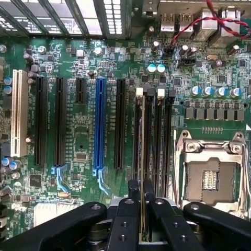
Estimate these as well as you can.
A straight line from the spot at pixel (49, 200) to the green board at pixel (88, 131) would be 0.08 m long.
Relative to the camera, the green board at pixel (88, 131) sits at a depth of 0.21 m.
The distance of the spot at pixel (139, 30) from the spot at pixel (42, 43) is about 0.10 m.
